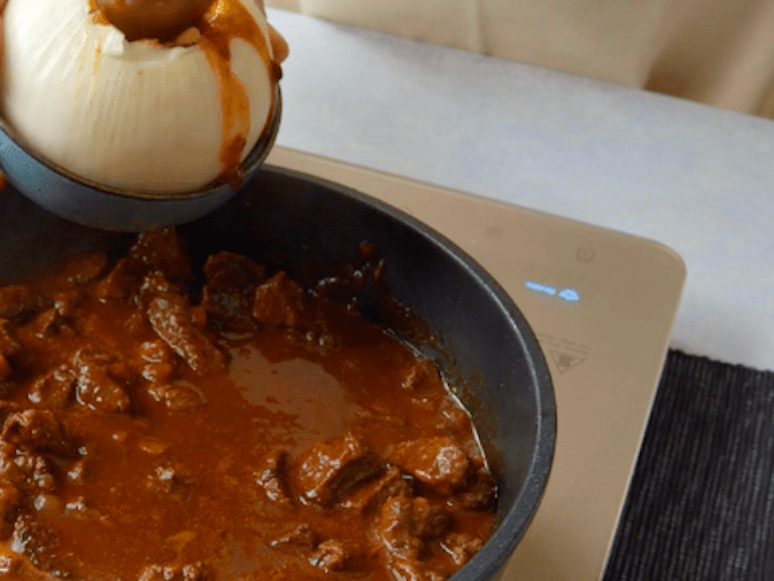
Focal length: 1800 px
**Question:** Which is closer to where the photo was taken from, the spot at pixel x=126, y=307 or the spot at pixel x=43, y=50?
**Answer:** The spot at pixel x=43, y=50

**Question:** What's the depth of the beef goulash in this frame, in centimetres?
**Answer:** 67.9 centimeters

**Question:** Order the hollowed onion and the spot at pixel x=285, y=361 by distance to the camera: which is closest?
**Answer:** The hollowed onion

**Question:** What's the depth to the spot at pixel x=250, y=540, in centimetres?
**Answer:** 64.9 centimeters

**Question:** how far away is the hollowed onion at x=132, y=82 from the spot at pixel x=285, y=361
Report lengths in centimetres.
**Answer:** 15.3 centimeters

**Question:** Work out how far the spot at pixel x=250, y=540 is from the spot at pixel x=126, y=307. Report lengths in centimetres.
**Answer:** 15.1 centimeters

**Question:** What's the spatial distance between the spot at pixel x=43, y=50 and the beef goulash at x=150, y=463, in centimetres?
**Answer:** 15.9 centimeters

